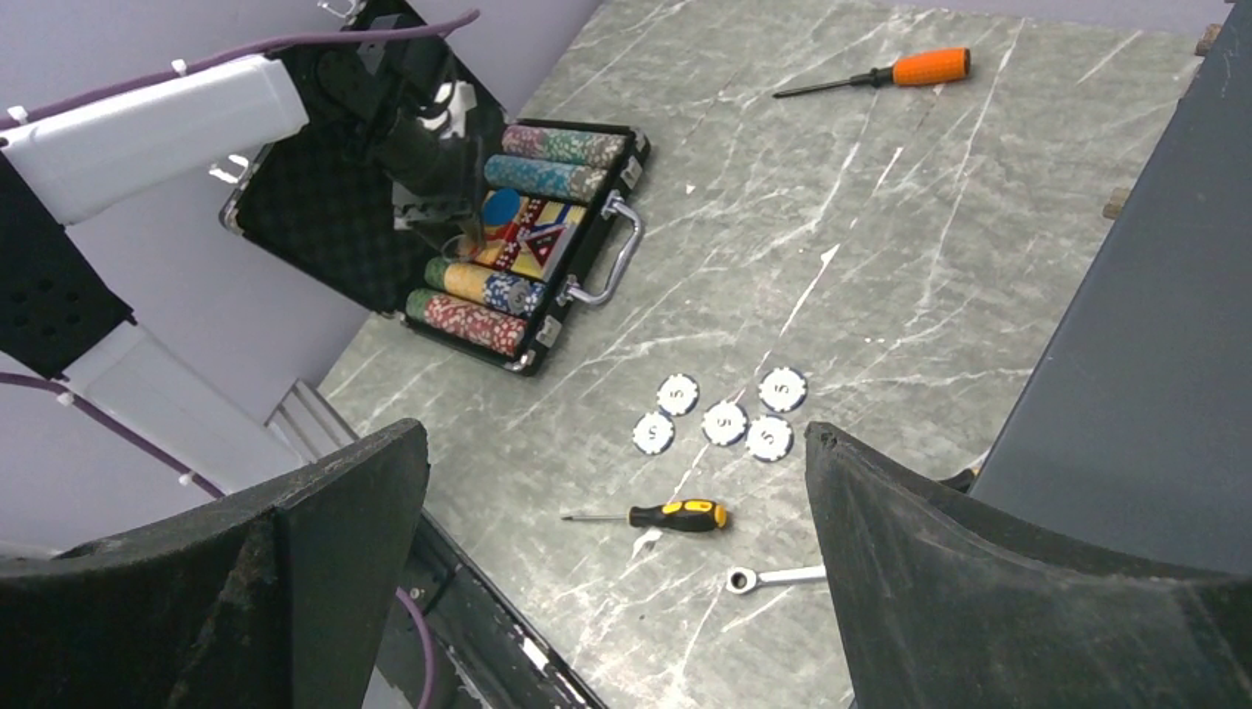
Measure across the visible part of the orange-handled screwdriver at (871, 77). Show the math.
Actual size ≈ 18.7 cm
Endpoints: (774, 94), (970, 61)
Size in the image = √((970 − 774)² + (94 − 61)²) = 199 px
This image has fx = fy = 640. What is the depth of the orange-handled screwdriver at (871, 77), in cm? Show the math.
Distance = focal length × actual size ÷ size in the image = 640 × 18.7 ÷ 199 = 60.1 cm
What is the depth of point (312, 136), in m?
0.636
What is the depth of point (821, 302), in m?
0.560
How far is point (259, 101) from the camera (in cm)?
44.7
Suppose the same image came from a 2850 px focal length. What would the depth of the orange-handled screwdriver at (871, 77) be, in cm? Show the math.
Distance = focal length × actual size ÷ size in the image = 2850 × 18.7 ÷ 199 = 267.8 cm
